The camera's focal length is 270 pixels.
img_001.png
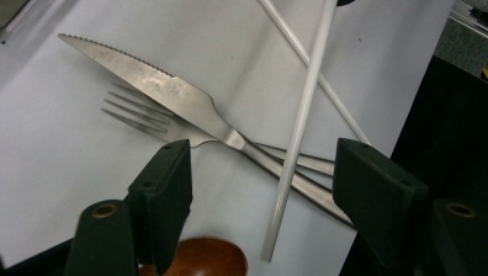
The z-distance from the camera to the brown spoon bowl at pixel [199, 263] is 5.8 inches.
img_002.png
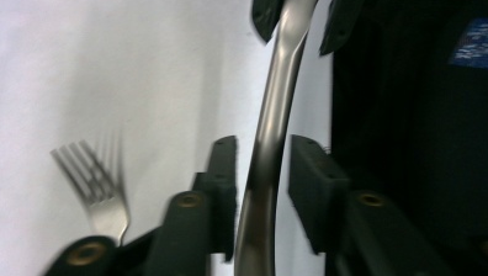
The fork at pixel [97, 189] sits 6.6 inches from the camera.
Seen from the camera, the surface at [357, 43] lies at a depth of 8.9 inches.
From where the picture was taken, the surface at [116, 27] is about 7.2 inches away.
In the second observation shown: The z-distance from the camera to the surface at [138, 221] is 6.5 inches.
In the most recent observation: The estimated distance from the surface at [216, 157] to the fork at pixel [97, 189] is 4.6 inches.
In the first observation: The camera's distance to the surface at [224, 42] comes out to 7.4 inches.
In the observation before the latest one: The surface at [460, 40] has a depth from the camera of 40.0 inches.
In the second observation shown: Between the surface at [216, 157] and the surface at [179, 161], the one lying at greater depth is the surface at [179, 161].
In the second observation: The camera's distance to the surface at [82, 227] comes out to 6.5 inches.
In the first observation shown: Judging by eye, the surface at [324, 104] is 7.4 inches from the camera.
